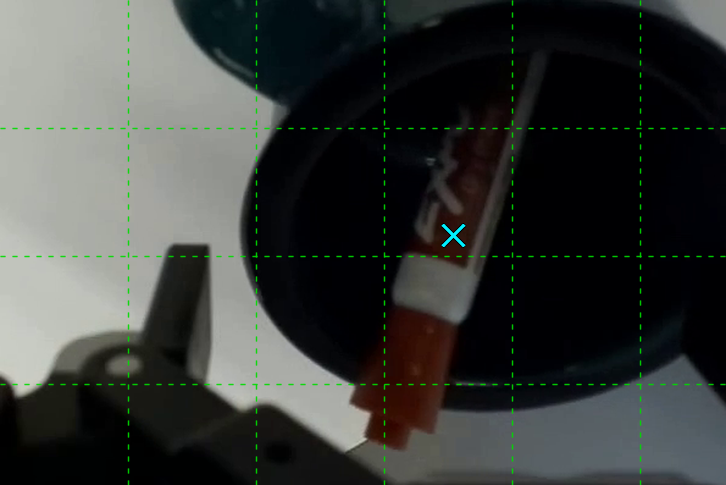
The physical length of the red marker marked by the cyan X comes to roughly 0.080 m.
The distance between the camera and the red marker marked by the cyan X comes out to 0.196 m.
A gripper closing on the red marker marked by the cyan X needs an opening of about 0.016 m.
